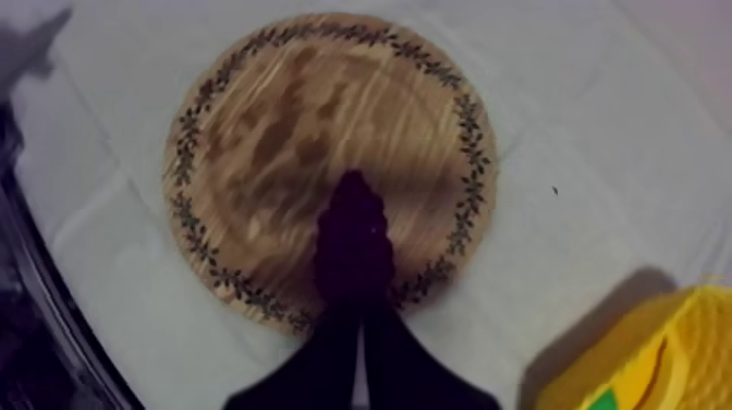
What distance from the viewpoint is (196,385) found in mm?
335

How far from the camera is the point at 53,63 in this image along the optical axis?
38.1cm

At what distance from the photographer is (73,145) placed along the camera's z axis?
1.201 ft

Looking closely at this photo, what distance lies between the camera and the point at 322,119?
376mm

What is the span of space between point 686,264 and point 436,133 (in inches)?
12.23

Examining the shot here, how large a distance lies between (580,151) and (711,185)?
19.4cm

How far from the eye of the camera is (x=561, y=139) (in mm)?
381

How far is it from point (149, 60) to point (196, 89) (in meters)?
0.081

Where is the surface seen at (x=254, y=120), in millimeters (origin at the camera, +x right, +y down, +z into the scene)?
(-115, -80, 375)

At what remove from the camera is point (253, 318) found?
0.337 metres

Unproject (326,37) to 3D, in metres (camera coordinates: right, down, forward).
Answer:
(-0.051, -0.164, 0.385)

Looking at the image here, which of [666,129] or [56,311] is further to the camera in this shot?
[666,129]

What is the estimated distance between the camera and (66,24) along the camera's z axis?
390 mm

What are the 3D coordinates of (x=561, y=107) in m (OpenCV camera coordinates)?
(0.182, -0.099, 0.386)

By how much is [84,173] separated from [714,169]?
27.66 inches

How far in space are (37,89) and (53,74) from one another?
1.17 inches

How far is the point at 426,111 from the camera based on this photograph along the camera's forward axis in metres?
0.375

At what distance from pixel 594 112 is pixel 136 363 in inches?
20.31

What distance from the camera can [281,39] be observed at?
1.255 ft
